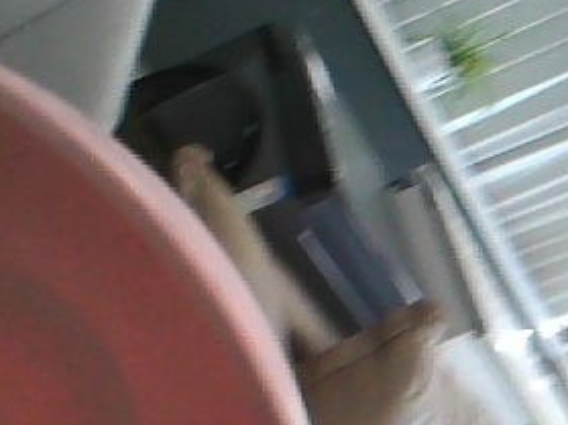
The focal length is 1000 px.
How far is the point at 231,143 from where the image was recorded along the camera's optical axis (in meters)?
2.05

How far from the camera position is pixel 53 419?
16.4 centimetres

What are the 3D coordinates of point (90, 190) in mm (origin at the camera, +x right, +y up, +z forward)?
(-26, 3, 134)

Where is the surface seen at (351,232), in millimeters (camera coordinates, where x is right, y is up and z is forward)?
(132, -40, 1956)

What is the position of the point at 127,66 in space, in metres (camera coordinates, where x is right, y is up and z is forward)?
(-0.168, 0.157, 1.084)

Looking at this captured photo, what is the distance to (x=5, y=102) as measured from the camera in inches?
4.34

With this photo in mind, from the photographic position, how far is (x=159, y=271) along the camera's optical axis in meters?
0.14

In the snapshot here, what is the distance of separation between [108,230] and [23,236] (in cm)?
1.9

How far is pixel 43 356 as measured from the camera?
163 mm

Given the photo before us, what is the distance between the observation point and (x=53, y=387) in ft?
0.54

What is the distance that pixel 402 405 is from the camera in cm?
157.4

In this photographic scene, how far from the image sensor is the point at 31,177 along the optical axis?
137mm

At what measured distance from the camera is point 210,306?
0.350 ft
